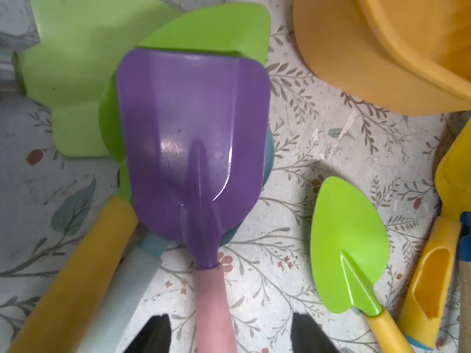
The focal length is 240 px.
how far is the purple shovel at <193, 125> off the gripper line vertically in the hand cam
Measure in centimeters. Answer: Up: 6.5 centimeters.
From the jaws, how far left or right is the purple shovel at <193, 125> in centimeters? Answer: Left: 1.4 centimeters.
What is the forward (approach-axis) distance from the jaw tips to the purple shovel at <193, 125> in centimeters? Answer: Roughly 4.1 centimeters.
